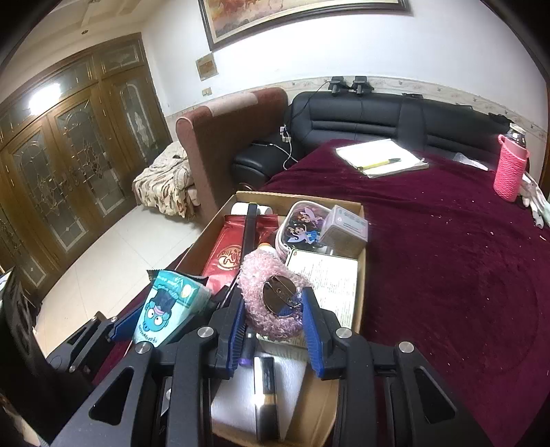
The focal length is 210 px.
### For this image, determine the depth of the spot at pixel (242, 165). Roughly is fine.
Approx. 51 in.

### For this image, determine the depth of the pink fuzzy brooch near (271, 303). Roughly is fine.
Approx. 4 in.

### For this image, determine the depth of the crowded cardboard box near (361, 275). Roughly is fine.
Approx. 8 in.

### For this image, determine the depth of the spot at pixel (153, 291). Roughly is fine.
Approx. 6 in.

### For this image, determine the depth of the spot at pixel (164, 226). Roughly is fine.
Approx. 77 in.

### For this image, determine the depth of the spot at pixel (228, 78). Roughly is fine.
Approx. 67 in.

